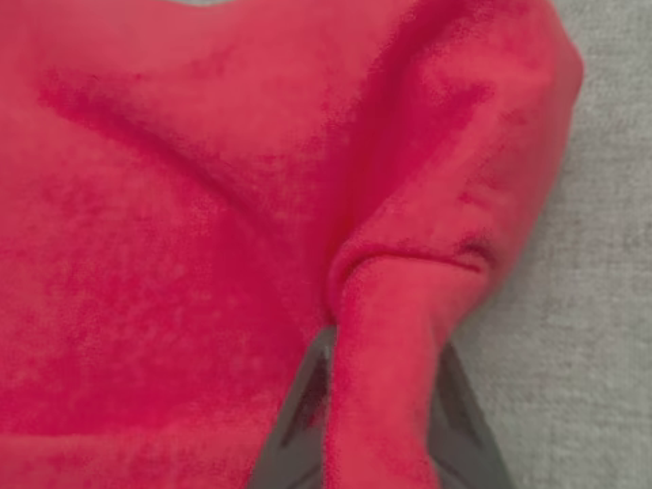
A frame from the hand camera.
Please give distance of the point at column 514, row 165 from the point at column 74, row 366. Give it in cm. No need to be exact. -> 7 cm
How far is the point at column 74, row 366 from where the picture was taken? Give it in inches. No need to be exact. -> 4 in
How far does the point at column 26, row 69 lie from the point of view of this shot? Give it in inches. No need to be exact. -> 4 in
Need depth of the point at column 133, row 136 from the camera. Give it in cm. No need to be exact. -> 10 cm
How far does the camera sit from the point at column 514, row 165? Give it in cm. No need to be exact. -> 9 cm
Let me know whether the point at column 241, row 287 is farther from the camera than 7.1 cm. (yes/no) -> yes
